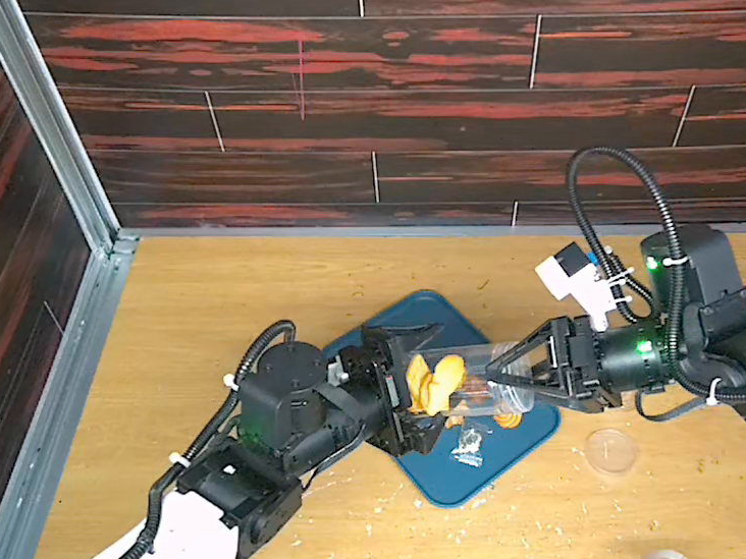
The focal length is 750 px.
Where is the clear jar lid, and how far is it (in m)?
(610, 450), 0.973 m
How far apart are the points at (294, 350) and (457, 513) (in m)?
0.411
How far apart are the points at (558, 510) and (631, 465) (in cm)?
11.6
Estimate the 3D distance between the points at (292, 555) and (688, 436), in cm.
53.0
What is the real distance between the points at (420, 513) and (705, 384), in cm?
47.1
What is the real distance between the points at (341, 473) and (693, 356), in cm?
52.7
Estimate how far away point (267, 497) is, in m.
0.584
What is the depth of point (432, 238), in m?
1.224
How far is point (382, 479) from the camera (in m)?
0.953
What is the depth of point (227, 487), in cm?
58.4
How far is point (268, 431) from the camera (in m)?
0.580
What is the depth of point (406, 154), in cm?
113.2
